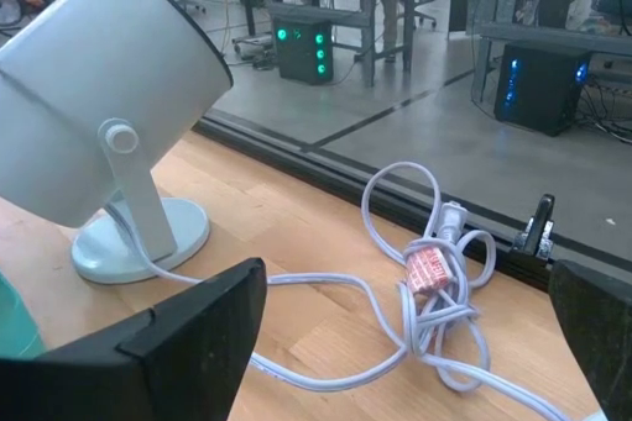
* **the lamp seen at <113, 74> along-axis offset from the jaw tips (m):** 0.158
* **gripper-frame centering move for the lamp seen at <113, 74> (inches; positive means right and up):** [-6.5, 2.2]
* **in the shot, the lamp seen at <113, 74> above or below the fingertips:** above
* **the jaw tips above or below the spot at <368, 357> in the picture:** above
